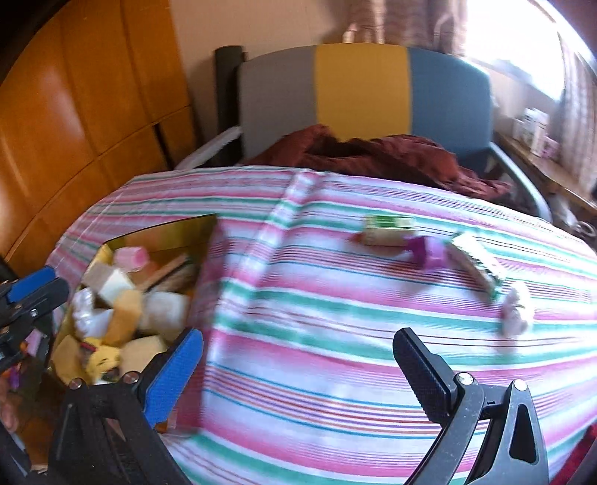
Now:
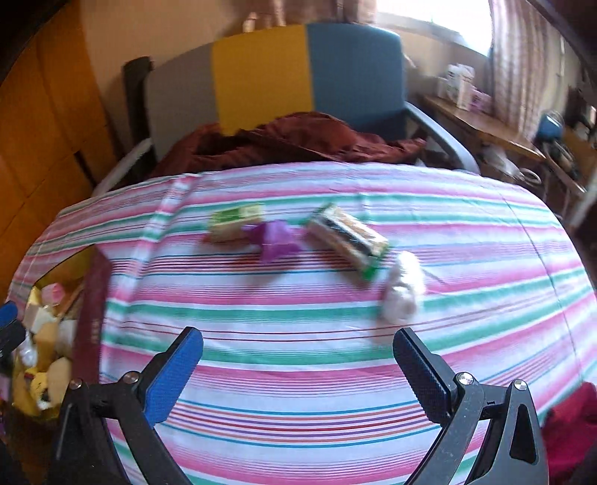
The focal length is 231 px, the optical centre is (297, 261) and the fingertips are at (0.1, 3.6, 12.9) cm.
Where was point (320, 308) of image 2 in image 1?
[461, 319]
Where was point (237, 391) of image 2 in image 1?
[398, 388]
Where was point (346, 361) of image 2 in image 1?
[480, 364]
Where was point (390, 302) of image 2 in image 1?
[512, 321]
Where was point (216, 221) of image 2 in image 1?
[374, 224]
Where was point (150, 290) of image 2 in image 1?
[290, 277]
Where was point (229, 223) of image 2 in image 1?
[387, 229]
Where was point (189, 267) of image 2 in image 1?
[337, 262]
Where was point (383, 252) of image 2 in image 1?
[503, 281]
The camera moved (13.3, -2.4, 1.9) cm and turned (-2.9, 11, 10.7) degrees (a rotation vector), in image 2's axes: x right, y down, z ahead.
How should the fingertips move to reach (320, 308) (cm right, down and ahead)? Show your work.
Match in image 1: (461, 319)
Lens distortion: too large to triangulate
Depth by eye ≈ 22.7 cm
Right of the camera ≈ 2.4 cm
Down from the camera ≈ 4.7 cm
From the fingertips = (right, down, depth) - fingertips = (2.4, 4.7, 22.7) - (0.1, 3.6, 12.9) = (2.3, 1.1, 9.8) cm
If I closed now, would that point be between the fingertips? no
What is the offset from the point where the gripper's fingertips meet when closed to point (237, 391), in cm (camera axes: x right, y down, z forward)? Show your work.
Match in image 1: (398, 388)
Lens distortion: too large to triangulate
Depth by eye ≈ 17.8 cm
Right of the camera ≈ -5.3 cm
Down from the camera ≈ 11.7 cm
From the fingertips = (right, down, depth) - fingertips = (-5.3, 11.7, 17.8) - (0.1, 3.6, 12.9) = (-5.4, 8.1, 4.9) cm
If I closed now, would that point be between the fingertips? no
